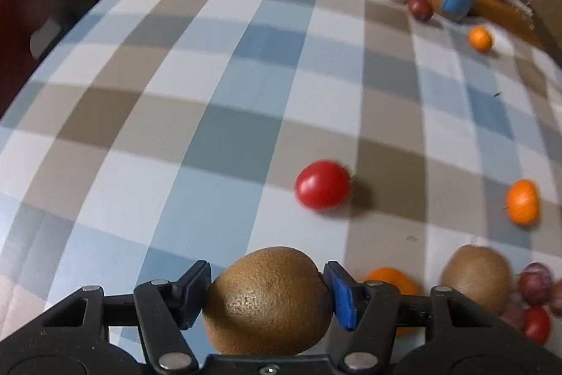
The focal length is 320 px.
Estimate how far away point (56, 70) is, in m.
0.27
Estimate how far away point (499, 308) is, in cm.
15.7
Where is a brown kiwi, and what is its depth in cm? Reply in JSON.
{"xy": [267, 301], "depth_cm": 11.6}
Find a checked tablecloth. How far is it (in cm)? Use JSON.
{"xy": [224, 96], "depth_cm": 26.1}
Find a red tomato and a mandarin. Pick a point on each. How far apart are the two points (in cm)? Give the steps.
Red tomato: at (323, 185), depth ~ 19.8 cm
Mandarin: at (523, 201), depth ~ 20.7 cm
Difference across the image ~ 18.5 cm
Depth difference = 20.7 - 19.8 = 0.9 cm
Distance = sqrt(difference across the image**2 + depth difference**2) = sqrt(18.5**2 + 0.9**2) = 18.5 cm
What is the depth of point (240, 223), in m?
0.21
